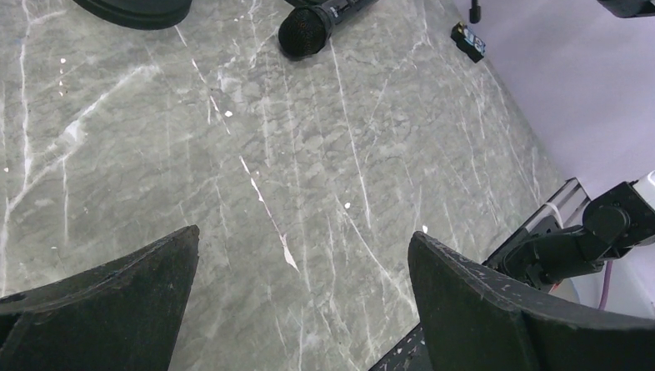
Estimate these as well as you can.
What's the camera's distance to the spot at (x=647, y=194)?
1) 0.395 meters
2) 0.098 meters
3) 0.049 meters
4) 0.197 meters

1

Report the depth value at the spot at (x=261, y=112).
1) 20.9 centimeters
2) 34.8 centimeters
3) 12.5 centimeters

2

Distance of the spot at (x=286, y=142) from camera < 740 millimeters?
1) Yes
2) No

1

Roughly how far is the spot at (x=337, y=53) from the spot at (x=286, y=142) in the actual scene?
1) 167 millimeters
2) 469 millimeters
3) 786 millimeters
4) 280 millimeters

1

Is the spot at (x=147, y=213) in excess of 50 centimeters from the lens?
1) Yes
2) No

2

